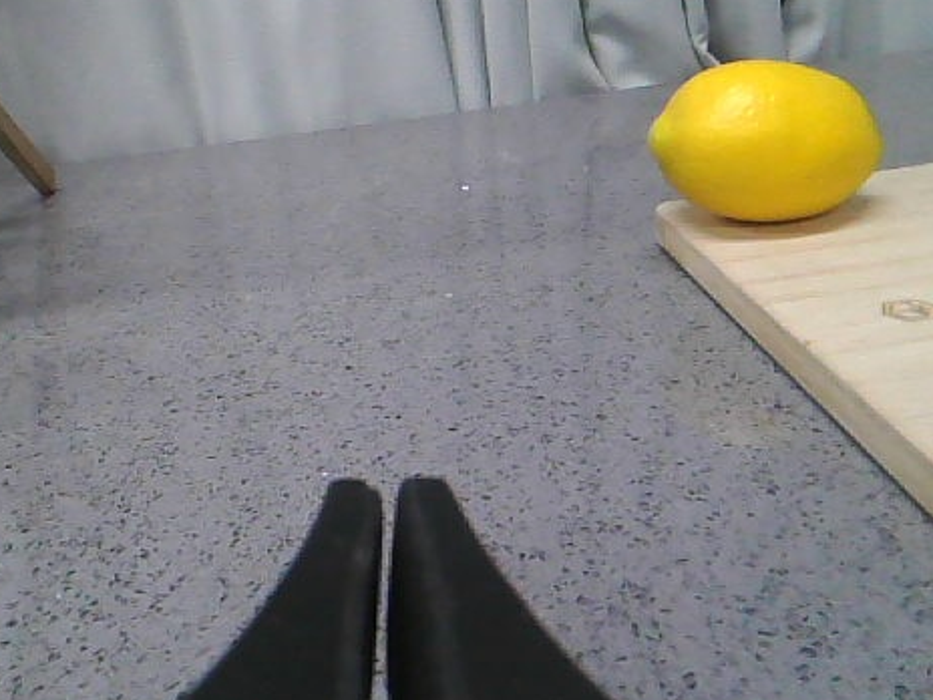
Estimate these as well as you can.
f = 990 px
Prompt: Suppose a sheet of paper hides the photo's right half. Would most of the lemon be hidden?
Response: yes

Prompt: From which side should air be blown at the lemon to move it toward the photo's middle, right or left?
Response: right

